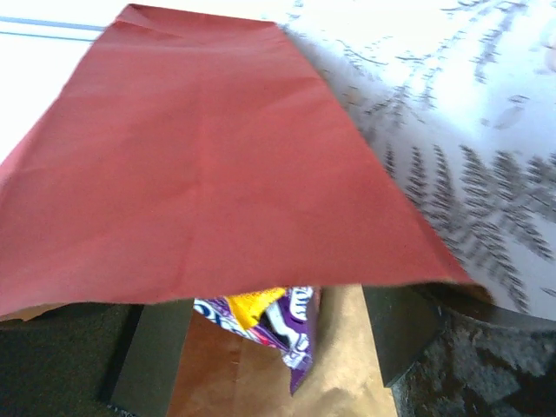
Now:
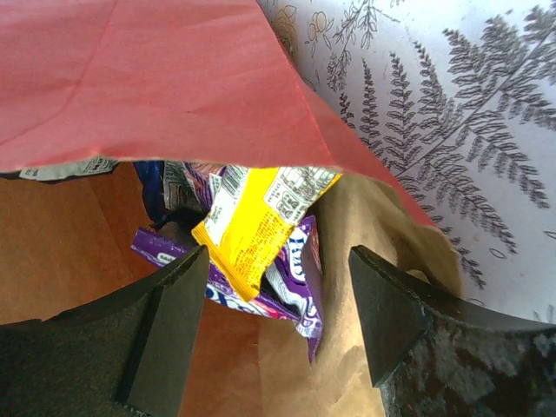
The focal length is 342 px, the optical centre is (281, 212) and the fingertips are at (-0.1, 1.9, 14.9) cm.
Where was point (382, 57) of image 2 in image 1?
[405, 146]
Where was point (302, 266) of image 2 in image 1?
[305, 308]
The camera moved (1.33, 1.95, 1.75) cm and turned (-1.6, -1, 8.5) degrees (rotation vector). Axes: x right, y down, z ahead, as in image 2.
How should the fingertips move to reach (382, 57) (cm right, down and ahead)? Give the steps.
Same point in image 1: (405, 146)
Lens distortion: small
Without the rotation = (405, 146) rotated by (1.6, 1, -8.5) degrees = (401, 117)
Shift in y = 117 − 57 = 60 px
Pixels from centre = 117 − 212 = -95 px
Depth = (focal length × move down − pixels from centre × move ahead) / shift = (342 × 1.95 − (-95) × 1.75) / 60 = (666.9 − (-166.25)) / 60 = 833.15 / 60 = 13.9 cm
Right of the camera = (x − centre x) × depth / focal length = (382 − 281) × 13.9 / 342 = 4.1 cm
Down from the camera = (y − centre y) × depth / focal length = (57 − 212) × 13.9 / 342 = -6.3 cm
Offset = (right, down, depth) − fingertips = (4.1, -6.3, 13.9) − (-0.1, 1.9, 14.9) = (4.2, -8.2, -1.0) cm
If I closed now, would that point be between the fingertips? no
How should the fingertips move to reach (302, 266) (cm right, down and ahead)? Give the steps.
Same point in image 1: (305, 308)
Lens distortion: small
Without the rotation = (305, 308) rotated by (1.6, 1, -8.5) degrees = (324, 293)
Shift in y = 293 − 266 = 27 px
Pixels from centre = 293 − 212 = 81 px
Depth = (focal length × move down − pixels from centre × move ahead) / shift = (342 × 1.95 − 81 × 1.75) / 27 = (666.9 − 141.75) / 27 = 525.15 / 27 = 19.4 cm
Right of the camera = (x − centre x) × depth / focal length = (302 − 281) × 19.4 / 342 = 1.2 cm
Down from the camera = (y − centre y) × depth / focal length = (266 − 212) × 19.4 / 342 = 3.1 cm
Offset = (right, down, depth) − fingertips = (1.2, 3.1, 19.4) − (-0.1, 1.9, 14.9) = (1.3, 1.2, 4.5) cm
If I closed now, would that point be between the fingertips? no
